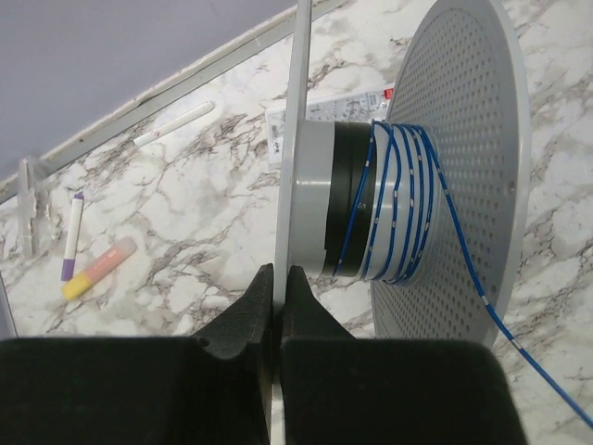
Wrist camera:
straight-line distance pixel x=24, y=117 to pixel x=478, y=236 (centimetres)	56.9
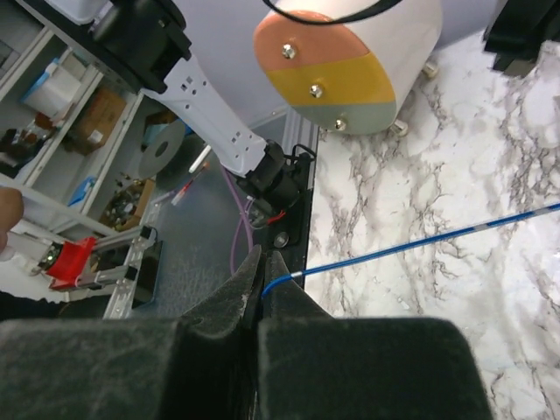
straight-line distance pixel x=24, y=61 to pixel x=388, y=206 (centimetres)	231.3
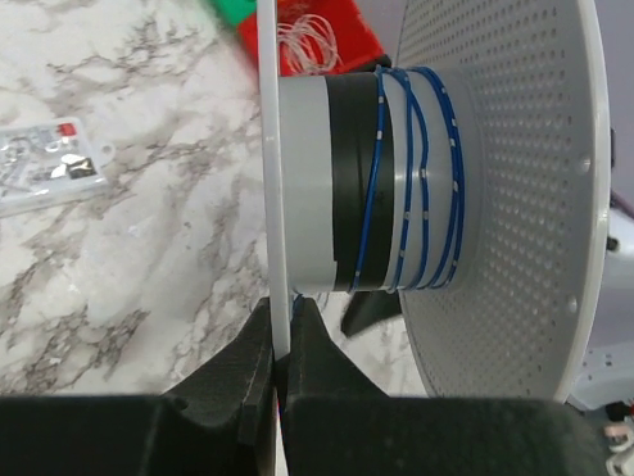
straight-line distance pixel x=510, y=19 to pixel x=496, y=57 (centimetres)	1.1
